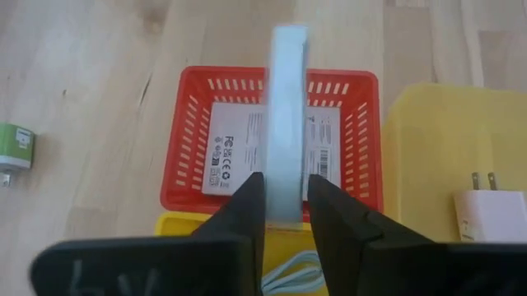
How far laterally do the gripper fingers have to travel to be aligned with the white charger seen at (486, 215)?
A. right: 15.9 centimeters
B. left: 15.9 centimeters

A. right: 15.9 centimeters

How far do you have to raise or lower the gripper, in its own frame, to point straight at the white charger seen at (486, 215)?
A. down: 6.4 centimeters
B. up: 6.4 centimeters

A. down: 6.4 centimeters

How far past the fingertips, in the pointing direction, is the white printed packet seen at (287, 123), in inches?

0.4 inches

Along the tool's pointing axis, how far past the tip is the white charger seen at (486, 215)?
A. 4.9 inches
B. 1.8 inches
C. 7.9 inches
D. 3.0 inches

D. 3.0 inches

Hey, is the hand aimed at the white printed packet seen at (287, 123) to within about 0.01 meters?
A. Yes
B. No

B. No

